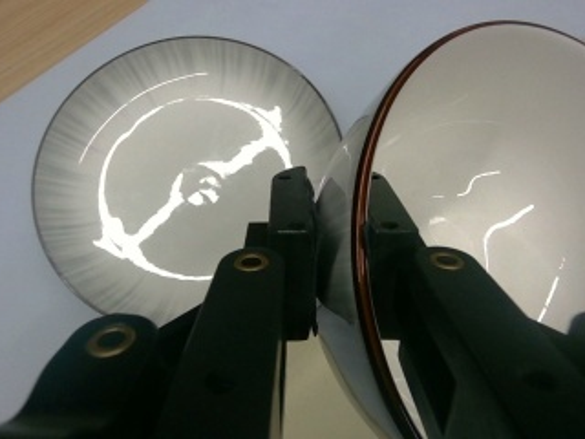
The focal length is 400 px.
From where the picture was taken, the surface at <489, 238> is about 13.9 cm away.
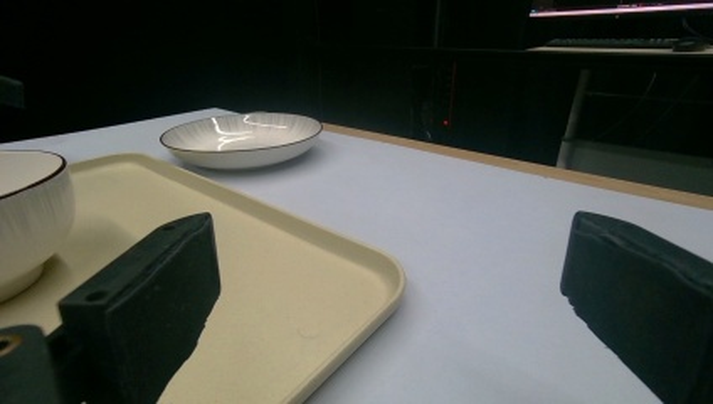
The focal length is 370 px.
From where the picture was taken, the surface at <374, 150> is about 44.7 cm away.
